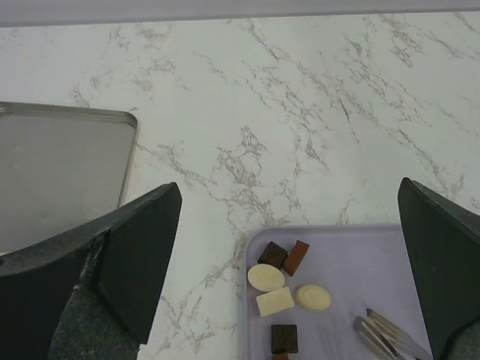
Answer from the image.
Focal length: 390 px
Which thirds line would the lilac tray at (359, 263) have to cross the centre of the frame to reach: right or left? Left
Which way should a virtual pan shift the view, left or right, so that the lilac tray at (359, 263) drifts toward the centre? Right
